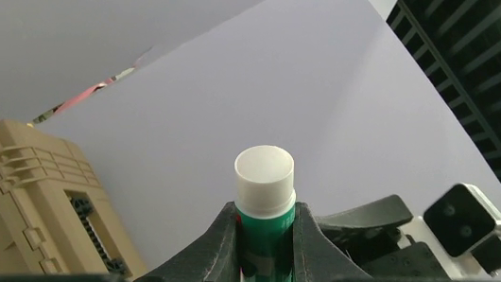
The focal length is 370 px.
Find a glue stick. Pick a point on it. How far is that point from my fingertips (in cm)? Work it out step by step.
Where the fingertips would meet: pixel (269, 210), depth: about 14.9 cm
Glue stick: pixel (265, 202), depth: about 10.9 cm
Ahead = object depth - fingertip depth = 10.9 - 14.9 = -4.0 cm
Right of the fingertips: about 0.1 cm
Down from the fingertips: about -0.8 cm
Straight-line distance = sqrt(ahead^2 + right^2 + down^2) = sqrt((-4.0)^2 + 0.1^2 + (-0.8)^2) = 4.1 cm
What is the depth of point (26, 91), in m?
0.713
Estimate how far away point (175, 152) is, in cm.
80.3
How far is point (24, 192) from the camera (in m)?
0.525
